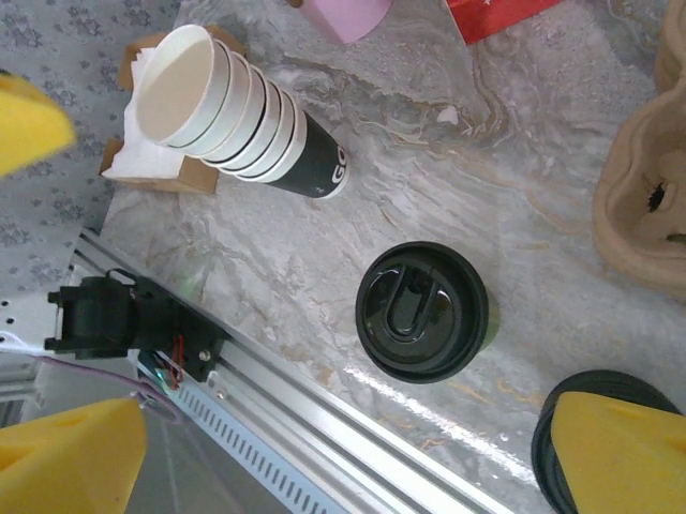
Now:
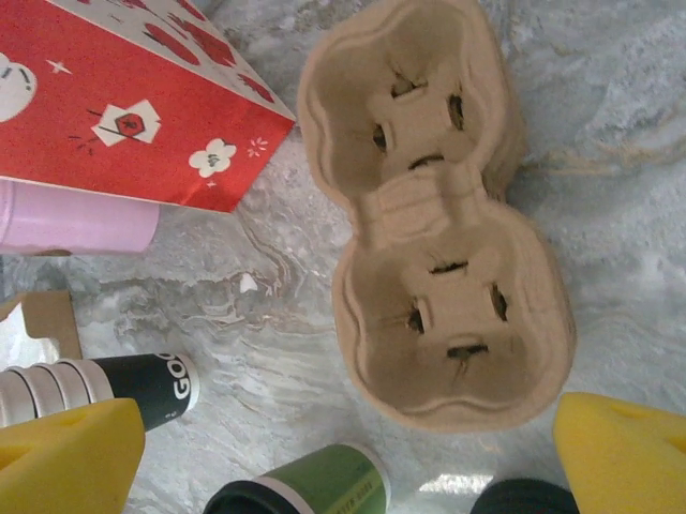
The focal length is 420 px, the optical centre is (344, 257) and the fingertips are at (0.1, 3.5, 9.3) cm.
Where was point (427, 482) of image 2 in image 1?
[534, 344]
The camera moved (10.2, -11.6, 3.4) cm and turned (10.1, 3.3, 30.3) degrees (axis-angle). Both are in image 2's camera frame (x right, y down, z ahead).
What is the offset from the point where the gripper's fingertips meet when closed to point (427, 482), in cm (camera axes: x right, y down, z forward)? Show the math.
Same point in image 1: (534, 344)
Lens distortion: small
Without the rotation = (534, 344) rotated by (-10.1, -3.3, -30.3) degrees = (549, 313)
Disparity in y = 313 - 482 = -169 px
Pixels from centre = 313 - 257 = 56 px
Depth = (focal length * move down - pixels from centre * move ahead) / disparity = (420 * (-11.6) - 56 * 3.4) / (-169) = (-4872 - 190.4) / (-169) = -5062.4 / (-169) = 30.0 cm
Right of the camera ≈ 5.9 cm
Down from the camera ≈ 16.3 cm
Offset = (right, down, depth) - fingertips = (5.9, 16.3, 30.0) - (0.1, 3.5, 9.3) = (5.8, 12.8, 20.7) cm
Is that point where the fingertips would close? no
